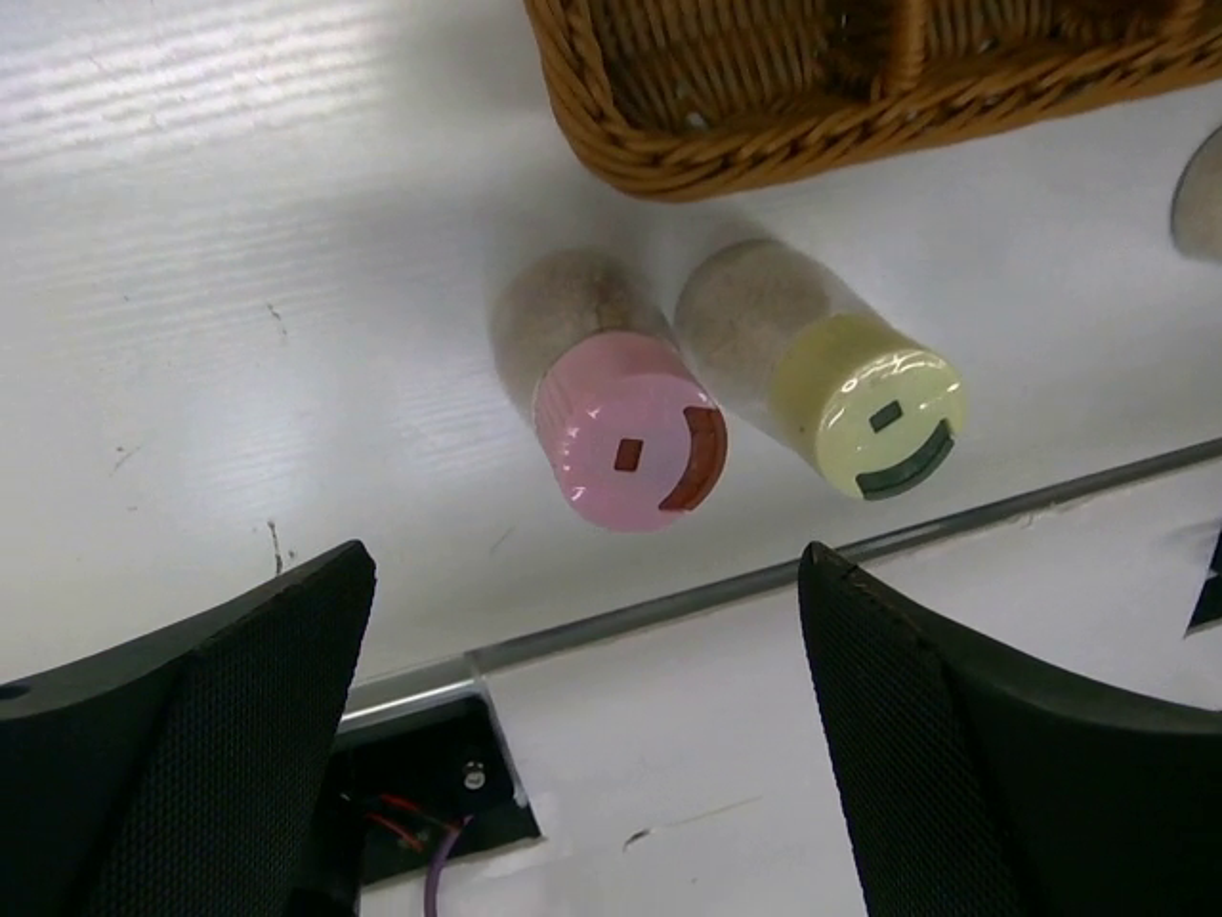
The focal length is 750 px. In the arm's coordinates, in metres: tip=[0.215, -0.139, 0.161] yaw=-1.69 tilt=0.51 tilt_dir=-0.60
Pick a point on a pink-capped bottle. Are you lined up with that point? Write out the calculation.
Pink-capped bottle: pixel (629, 453)
Spot straight below the gripper: (537, 440)
Offset right in the picture ~ 0.022 m
Offset up in the picture ~ -0.001 m
Picture right, in the arm's axes = (cos(yaw), sin(yaw)) = (cos(-1.69), sin(-1.69)) = (-0.119, -0.993)
Picture up, in the arm's axes = (-sin(yaw), cos(yaw)) = (0.993, -0.119)
Move = offset right * picture right + offset up * picture up = 0.022 * (-0.119, -0.993) + (-0.001) * (0.993, -0.119) = (-0.004, -0.022) m
Goal = tip + move = (0.215, -0.139) + (-0.004, -0.022) = (0.211, -0.161) m
Length of the move = sqrt((-0.004)**2 + (-0.022)**2) = 0.022 m
Lined up (within 0.02 m)? 0.022 >= 0.02, so no
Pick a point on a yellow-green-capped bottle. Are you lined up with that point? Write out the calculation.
Yellow-green-capped bottle: pixel (886, 413)
Spot straight below the gripper: (537, 440)
Offset right in the picture ~ 0.095 m
Offset up in the picture ~ 0.003 m
Picture right, in the arm's axes = (cos(yaw), sin(yaw)) = (cos(-1.69), sin(-1.69)) = (-0.119, -0.993)
Picture up, in the arm's axes = (-sin(yaw), cos(yaw)) = (0.993, -0.119)
Move = offset right * picture right + offset up * picture up = 0.095 * (-0.119, -0.993) + 0.003 * (0.993, -0.119) = (-0.008, -0.095) m
Goal = tip + move = (0.215, -0.139) + (-0.008, -0.095) = (0.207, -0.234) m
Length of the move = sqrt((-0.008)**2 + (-0.095)**2) = 0.095 m
Lined up (within 0.02 m)? 0.095 >= 0.02, so no
